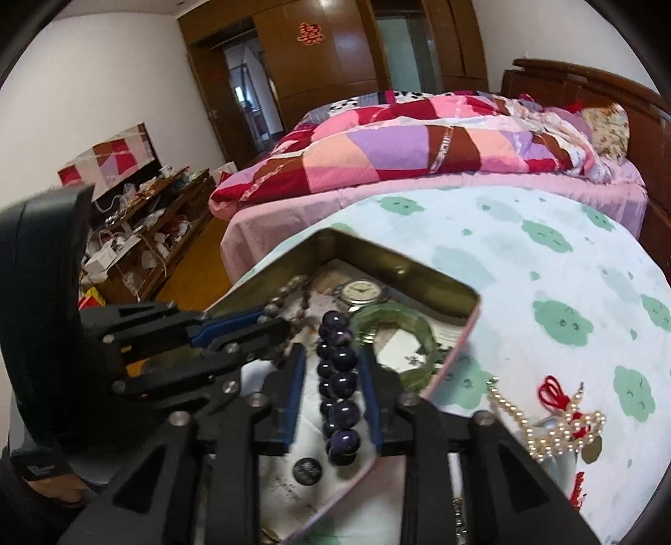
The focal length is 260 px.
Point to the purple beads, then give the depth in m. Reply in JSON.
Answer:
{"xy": [338, 377], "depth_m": 0.120}

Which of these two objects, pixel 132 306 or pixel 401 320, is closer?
pixel 132 306

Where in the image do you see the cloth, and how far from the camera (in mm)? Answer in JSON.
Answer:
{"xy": [545, 260], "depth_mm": 189}

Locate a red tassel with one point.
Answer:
(554,392)

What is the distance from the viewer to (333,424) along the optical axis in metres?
0.111

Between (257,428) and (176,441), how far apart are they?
0.027 meters

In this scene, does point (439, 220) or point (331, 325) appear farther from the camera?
point (439, 220)

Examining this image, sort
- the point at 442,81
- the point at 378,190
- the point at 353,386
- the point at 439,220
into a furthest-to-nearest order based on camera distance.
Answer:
the point at 442,81 → the point at 378,190 → the point at 439,220 → the point at 353,386

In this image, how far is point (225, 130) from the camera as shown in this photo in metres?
2.805

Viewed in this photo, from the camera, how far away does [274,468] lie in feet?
0.419

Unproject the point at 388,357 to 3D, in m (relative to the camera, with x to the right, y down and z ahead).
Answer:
(0.043, 0.050, 0.172)

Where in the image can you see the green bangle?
(390,331)

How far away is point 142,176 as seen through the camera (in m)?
1.494

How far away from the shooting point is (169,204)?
63.72 inches

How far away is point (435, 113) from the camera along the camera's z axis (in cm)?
79.6

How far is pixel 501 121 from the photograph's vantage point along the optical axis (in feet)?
2.314

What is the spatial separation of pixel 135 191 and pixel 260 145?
2850 mm

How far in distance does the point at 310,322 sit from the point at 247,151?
3.936 m

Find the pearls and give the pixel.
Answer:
(542, 445)

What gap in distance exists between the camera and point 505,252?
0.696ft

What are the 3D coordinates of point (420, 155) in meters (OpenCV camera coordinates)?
(0.276, -0.389, 0.661)

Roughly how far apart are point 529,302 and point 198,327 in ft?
0.819
